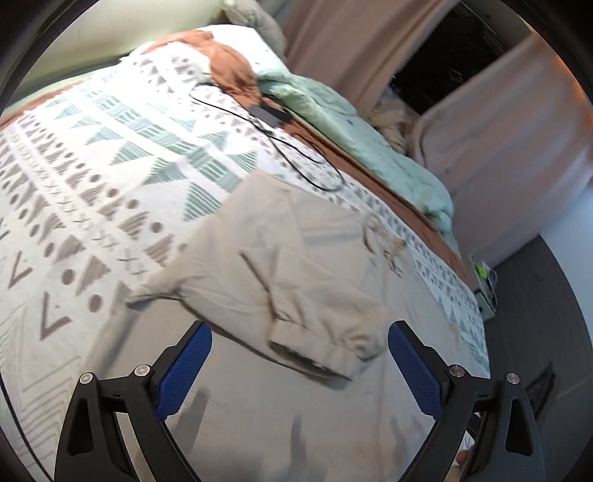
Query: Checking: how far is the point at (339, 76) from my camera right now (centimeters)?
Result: Approx. 99 centimetres
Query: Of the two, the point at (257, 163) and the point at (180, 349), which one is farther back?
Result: The point at (257, 163)
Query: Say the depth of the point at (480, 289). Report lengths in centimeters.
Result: Approx. 120 centimetres
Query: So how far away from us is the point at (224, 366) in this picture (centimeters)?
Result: Approx. 19 centimetres
